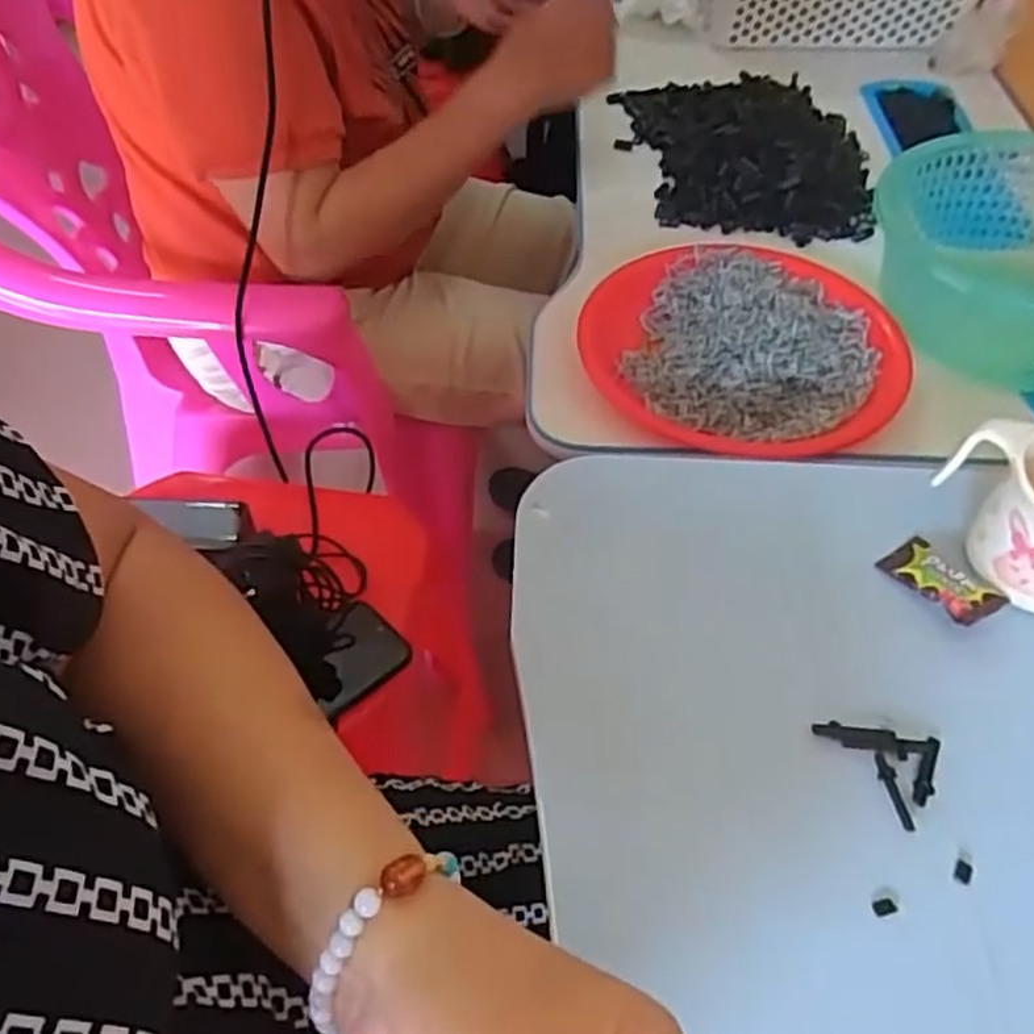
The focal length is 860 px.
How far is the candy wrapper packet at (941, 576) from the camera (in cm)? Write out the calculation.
Edges: (896, 547), (990, 615)
Physical size ~ 5.8 cm
Apparent size = sqrt((990 - 896)**2 + (615 - 547)**2) = 116 px
Depth = focal length * physical size / apparent size = 860 * 5.8 / 116 = 43.0 cm
